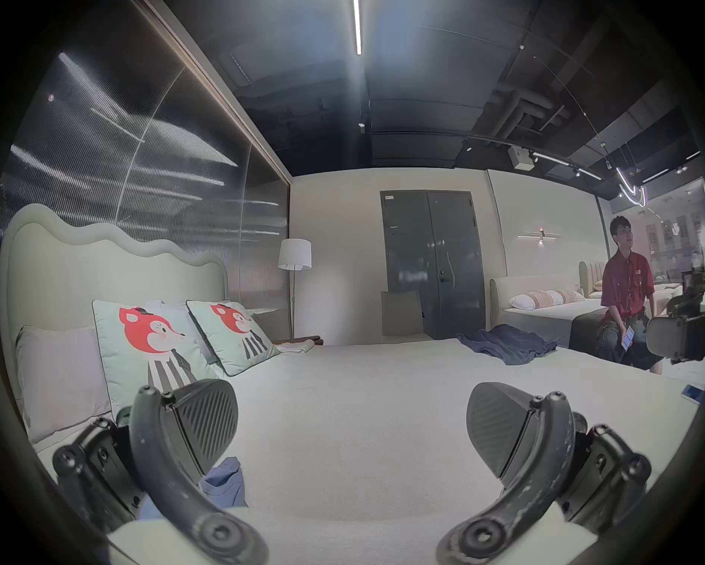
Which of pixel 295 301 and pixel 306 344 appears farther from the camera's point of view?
pixel 295 301

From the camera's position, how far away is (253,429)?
0.38 metres

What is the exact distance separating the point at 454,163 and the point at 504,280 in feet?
6.33

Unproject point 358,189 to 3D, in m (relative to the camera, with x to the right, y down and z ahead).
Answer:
(0.086, -1.381, 2.975)

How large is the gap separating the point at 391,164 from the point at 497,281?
231.8cm

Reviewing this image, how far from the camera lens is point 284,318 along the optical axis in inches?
102.56

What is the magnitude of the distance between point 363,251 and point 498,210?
2.28m

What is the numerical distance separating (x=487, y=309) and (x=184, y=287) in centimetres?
342.5

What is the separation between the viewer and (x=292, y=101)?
2.31 m

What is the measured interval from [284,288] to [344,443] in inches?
100.18

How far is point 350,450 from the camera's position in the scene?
33.0 centimetres

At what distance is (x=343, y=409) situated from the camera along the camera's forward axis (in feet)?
1.65

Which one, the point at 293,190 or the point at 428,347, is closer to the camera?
the point at 428,347

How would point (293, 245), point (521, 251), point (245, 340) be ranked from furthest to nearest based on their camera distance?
1. point (521, 251)
2. point (293, 245)
3. point (245, 340)

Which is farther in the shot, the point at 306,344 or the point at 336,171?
the point at 336,171

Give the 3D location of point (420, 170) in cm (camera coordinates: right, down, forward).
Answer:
(104.7, -174.5, 292.1)

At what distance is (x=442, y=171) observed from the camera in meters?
2.89

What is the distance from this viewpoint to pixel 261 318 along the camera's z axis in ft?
6.76

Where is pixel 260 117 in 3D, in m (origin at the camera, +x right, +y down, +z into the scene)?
(-1.465, -2.624, 2.529)

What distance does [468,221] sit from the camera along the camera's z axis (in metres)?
2.81

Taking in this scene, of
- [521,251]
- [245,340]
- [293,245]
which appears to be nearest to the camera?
[245,340]

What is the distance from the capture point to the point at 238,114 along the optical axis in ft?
4.80

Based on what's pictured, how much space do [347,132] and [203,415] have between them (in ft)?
12.91
